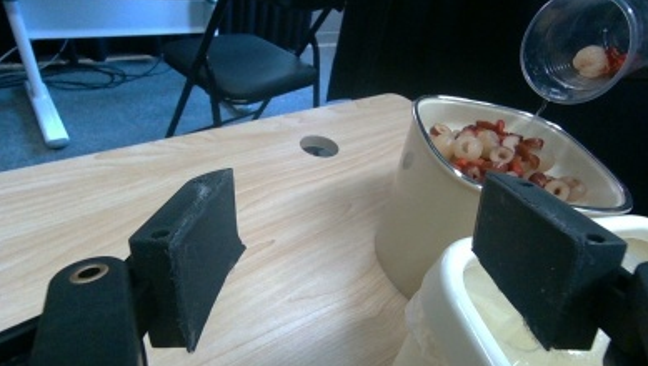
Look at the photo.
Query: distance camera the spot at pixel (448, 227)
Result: 24.6 cm
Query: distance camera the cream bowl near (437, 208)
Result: 24.8 cm
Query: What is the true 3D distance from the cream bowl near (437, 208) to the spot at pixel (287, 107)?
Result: 161.2 cm
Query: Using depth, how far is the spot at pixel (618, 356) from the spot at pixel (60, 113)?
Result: 182.5 cm
